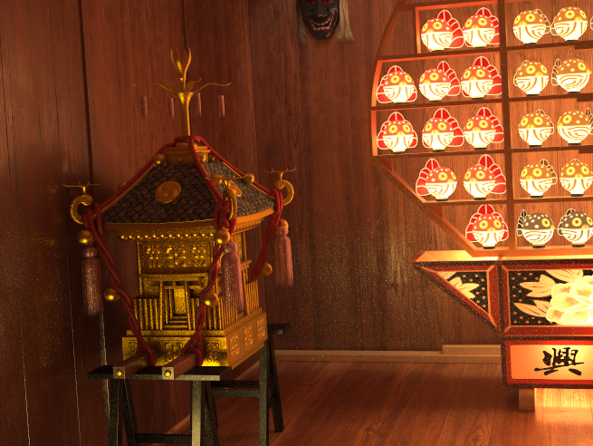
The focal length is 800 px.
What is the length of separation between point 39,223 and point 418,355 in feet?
7.21

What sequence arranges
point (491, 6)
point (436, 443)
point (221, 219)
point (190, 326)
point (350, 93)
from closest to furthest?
point (221, 219) → point (190, 326) → point (436, 443) → point (491, 6) → point (350, 93)

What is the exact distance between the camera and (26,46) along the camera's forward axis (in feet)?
8.37

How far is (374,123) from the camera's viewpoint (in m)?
3.62

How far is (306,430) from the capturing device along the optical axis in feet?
10.8

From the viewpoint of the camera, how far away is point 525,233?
341cm

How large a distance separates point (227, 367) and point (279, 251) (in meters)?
0.57

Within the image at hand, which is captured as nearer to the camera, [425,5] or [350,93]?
[425,5]

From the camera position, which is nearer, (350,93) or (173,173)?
(173,173)

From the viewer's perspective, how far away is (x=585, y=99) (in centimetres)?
326

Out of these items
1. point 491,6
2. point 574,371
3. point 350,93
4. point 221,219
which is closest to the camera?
point 221,219

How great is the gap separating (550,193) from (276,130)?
149 cm

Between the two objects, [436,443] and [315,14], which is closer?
[436,443]

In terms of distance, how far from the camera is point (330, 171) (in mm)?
4292

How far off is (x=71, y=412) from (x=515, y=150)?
2.02 metres

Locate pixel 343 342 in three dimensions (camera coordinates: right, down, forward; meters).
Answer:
(0.26, 0.64, 4.38)

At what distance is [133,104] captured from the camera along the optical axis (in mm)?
3161

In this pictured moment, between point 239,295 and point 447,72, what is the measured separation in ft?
5.11

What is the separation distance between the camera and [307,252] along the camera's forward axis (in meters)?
4.38

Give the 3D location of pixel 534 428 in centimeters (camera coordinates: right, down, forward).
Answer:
(93, 80, 310)

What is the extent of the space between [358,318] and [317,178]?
0.79m

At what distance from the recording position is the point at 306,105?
14.1 feet

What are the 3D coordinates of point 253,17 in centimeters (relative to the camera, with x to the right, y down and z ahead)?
(-24, -111, 433)
